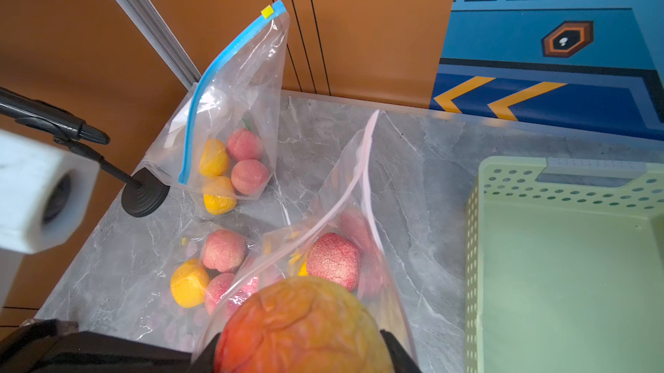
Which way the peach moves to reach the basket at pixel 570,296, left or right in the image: right.
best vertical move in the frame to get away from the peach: down
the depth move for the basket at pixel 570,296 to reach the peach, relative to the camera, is closer
